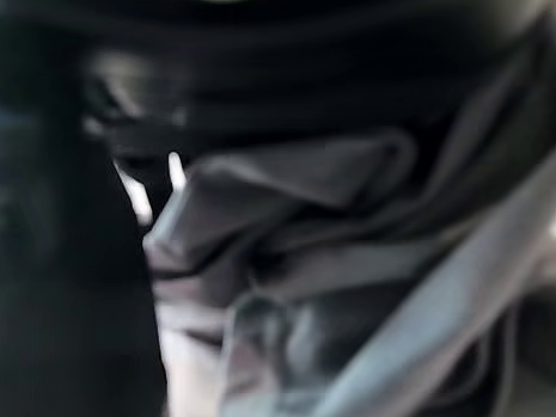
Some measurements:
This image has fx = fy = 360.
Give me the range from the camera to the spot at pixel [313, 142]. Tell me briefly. Estimated at 7cm.
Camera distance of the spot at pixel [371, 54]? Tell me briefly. 5cm.
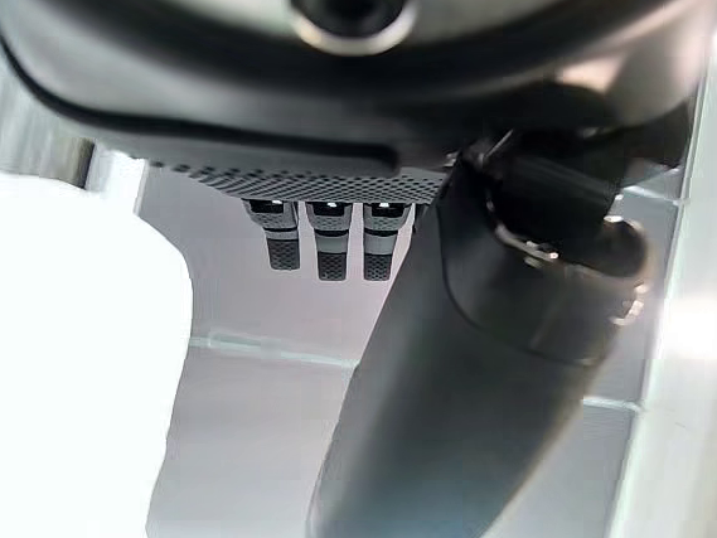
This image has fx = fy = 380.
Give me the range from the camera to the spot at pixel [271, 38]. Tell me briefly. Estimated at 5cm.
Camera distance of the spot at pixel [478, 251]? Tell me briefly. 6cm.
